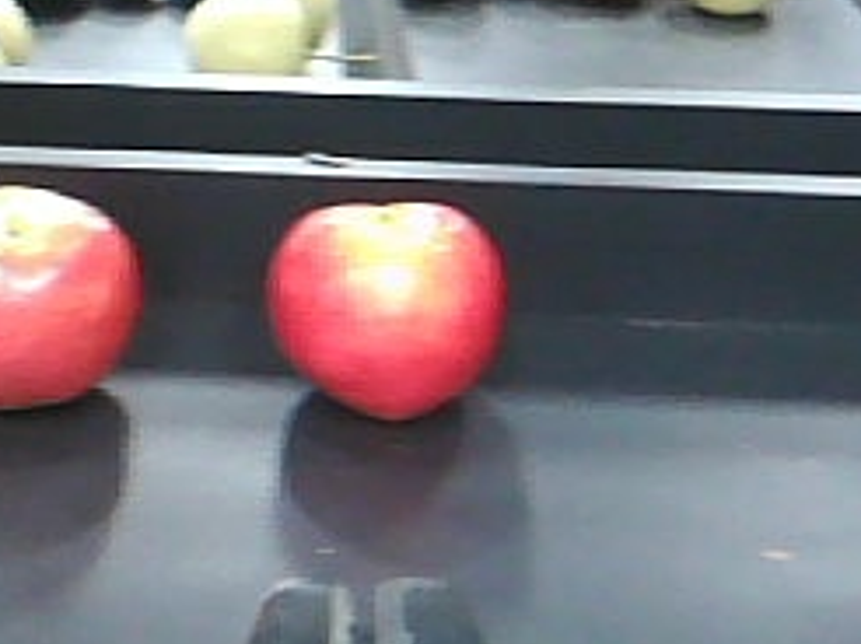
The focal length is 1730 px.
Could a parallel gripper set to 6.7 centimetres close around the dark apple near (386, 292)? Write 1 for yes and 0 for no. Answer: 0
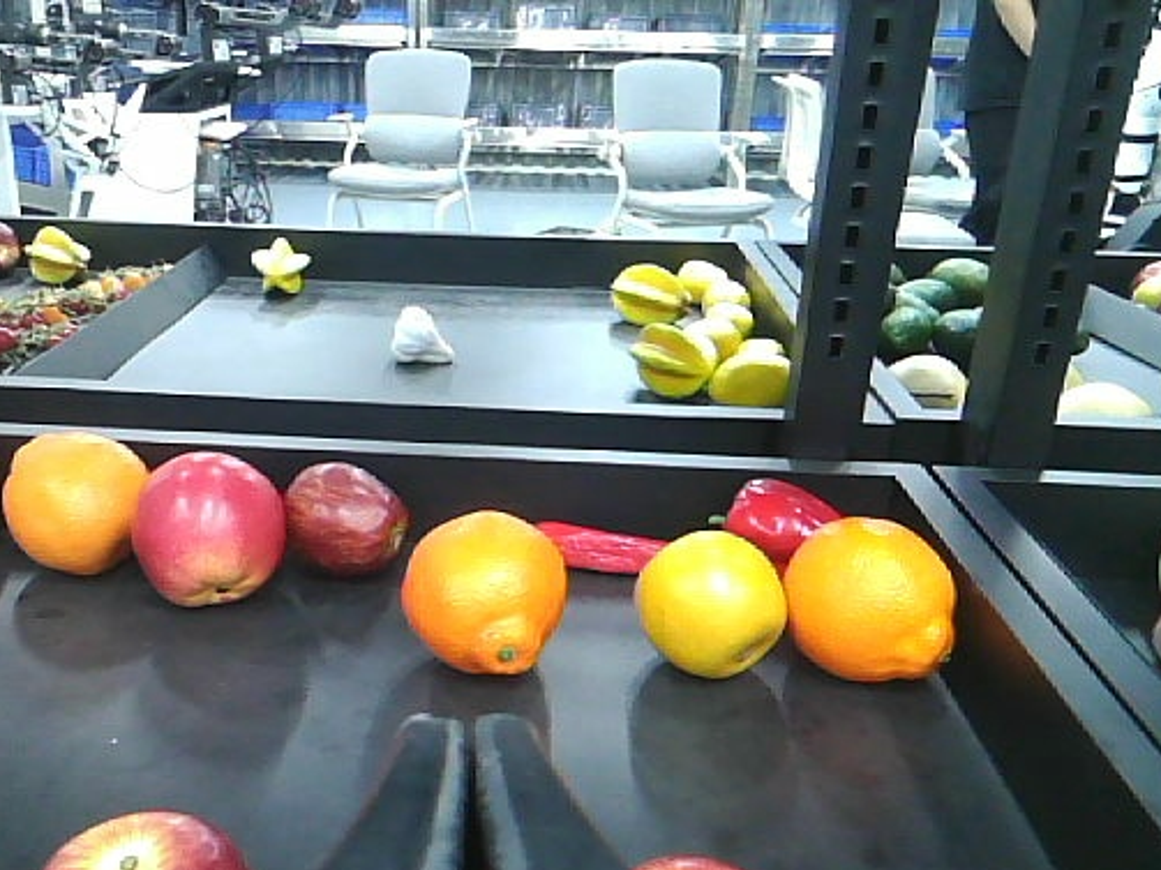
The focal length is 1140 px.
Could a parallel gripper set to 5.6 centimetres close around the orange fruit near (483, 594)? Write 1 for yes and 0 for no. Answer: 0
